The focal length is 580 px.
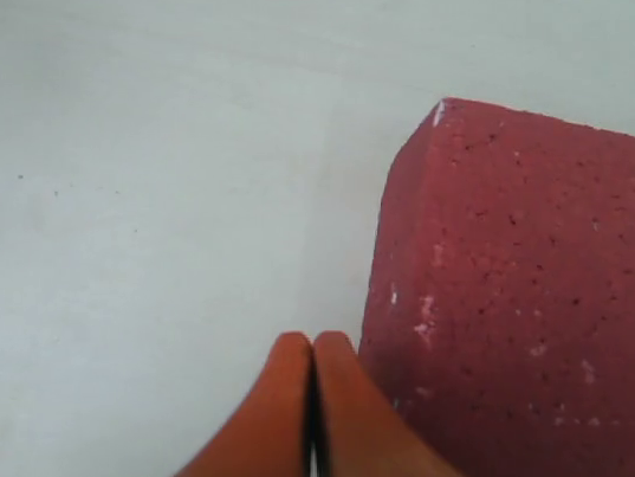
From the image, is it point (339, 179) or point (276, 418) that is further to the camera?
point (339, 179)

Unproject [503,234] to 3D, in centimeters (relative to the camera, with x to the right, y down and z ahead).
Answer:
(4.1, -0.1, 12.9)

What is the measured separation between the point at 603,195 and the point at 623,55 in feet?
0.408

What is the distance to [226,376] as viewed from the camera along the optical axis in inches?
7.20

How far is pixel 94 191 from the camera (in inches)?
7.42

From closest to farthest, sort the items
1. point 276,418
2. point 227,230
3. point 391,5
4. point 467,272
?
1. point 276,418
2. point 467,272
3. point 227,230
4. point 391,5

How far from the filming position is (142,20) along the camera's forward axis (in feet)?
0.667

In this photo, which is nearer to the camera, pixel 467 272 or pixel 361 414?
pixel 361 414

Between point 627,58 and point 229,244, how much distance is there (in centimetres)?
17.0

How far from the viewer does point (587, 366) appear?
4.85 inches

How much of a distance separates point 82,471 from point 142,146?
0.334 feet

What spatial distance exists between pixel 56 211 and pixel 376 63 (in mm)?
122

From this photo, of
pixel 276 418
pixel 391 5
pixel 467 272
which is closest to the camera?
pixel 276 418

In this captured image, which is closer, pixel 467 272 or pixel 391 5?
pixel 467 272

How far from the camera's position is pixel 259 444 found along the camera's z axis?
7.7 cm

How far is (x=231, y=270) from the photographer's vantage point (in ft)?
0.623

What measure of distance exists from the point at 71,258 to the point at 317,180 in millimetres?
84

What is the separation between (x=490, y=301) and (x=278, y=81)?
11.8 centimetres

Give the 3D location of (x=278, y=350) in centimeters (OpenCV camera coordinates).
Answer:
(-0.7, 2.0, 10.7)

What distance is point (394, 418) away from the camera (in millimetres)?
84

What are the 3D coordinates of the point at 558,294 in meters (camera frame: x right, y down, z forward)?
(0.052, 0.012, 0.127)

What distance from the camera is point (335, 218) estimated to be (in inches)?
7.82

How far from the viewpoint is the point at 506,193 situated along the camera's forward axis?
0.133 m
